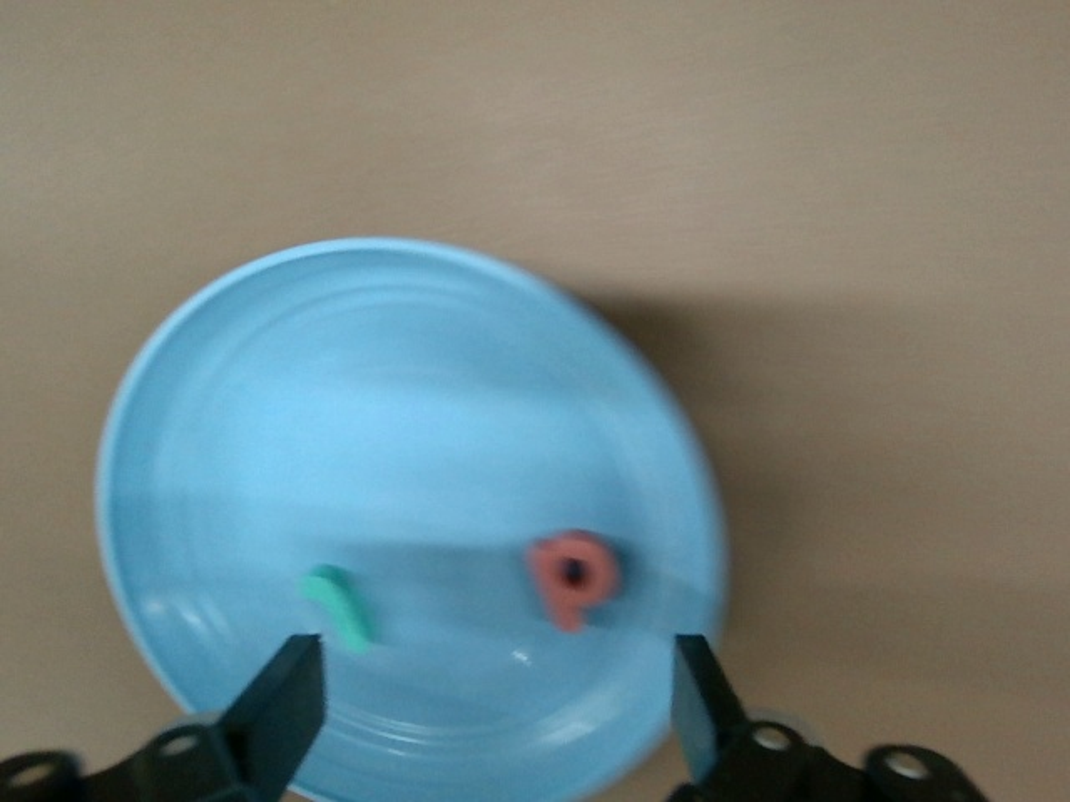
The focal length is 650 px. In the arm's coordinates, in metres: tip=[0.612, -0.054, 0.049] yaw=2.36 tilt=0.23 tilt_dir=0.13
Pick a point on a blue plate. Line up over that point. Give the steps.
Blue plate: at (388, 410)
Where the gripper would land: (529, 559)
Offset right in the picture ≈ -0.044 m
Offset up in the picture ≈ 0.049 m
Picture right, in the arm's axes = (cos(yaw), sin(yaw)) = (cos(2.36), sin(2.36)) = (-0.710, 0.704)
Picture up, in the arm's axes = (-sin(yaw), cos(yaw)) = (-0.704, -0.710)
Move = offset right × picture right + offset up × picture up = -0.044 × (-0.710, 0.704) + 0.049 × (-0.704, -0.710) = (-0.003, -0.066) m
Goal = tip + move = (0.612, -0.054) + (-0.003, -0.066) = (0.609, -0.120) m
Length of the move = √((-0.003)² + (-0.066)²) = 0.066 m
Lined up before moving (within 0.02 m)? 0.066 ≥ 0.02, so no
